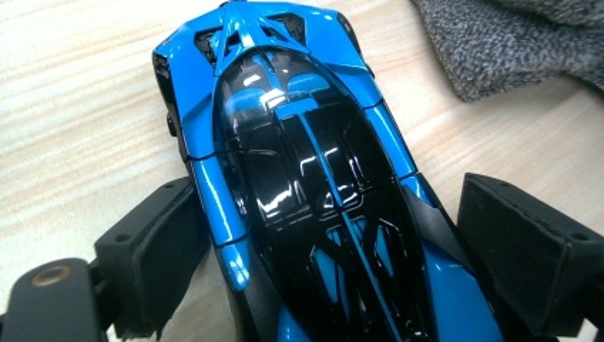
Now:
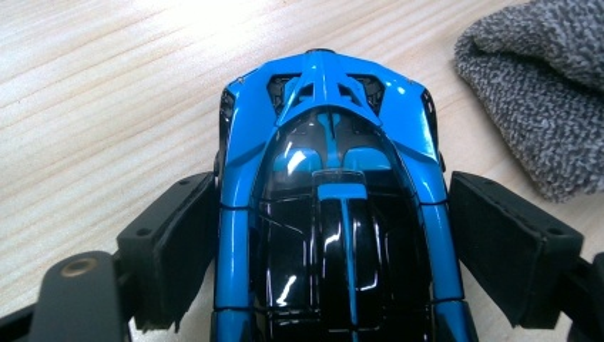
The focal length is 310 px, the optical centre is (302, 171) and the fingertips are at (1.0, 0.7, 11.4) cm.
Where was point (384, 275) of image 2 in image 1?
[344, 147]
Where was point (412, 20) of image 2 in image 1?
out of view
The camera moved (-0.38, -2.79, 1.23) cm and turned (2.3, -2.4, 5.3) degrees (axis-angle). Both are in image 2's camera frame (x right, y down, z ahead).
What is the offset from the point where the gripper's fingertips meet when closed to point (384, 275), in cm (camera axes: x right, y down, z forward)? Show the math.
Match in image 1: (344, 147)
Lens distortion: small
With the camera's turn undone = (344, 147) rotated by (-2.3, 2.4, -5.3) degrees = (355, 155)
Disparity in y = 155 - 275 = -120 px
Pixels from centre = 155 - 171 = -16 px
Depth = (focal length × move down - pixels from centre × move ahead) / disparity = (310 × (-2.79) - (-16) × 1.23) / (-120) = (-864.9 - (-19.68)) / (-120) = -845.22 / (-120) = 7.0 cm
Right of the camera = (x - centre x) × depth / focal length = (384 - 302) × 7.0 / 310 = 1.9 cm
Down from the camera = (y - centre y) × depth / focal length = (275 - 171) × 7.0 / 310 = 2.3 cm
From the fingertips = (right, down, depth) - fingertips = (1.9, 2.3, 7.0) - (1.0, 0.7, 11.4) = (0.9, 1.6, -4.4) cm
Would the fingertips close on that exact spot? maybe
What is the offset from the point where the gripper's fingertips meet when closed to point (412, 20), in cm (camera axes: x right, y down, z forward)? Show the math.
Match in image 1: out of view, so can't triangulate
Estimated depth ≈ 14.4 cm
Right of the camera = (x - centre x) × depth / focal length = (412 - 302) × 14.4 / 310 = 5.1 cm
Down from the camera = (y - centre y) × depth / focal length = (20 - 171) × 14.4 / 310 = -7.0 cm
From the fingertips = (right, down, depth) - fingertips = (5.1, -7.0, 14.4) - (1.0, 0.7, 11.4) = (4.1, -7.7, 3.0) cm
Would the fingertips close on that exact spot? no
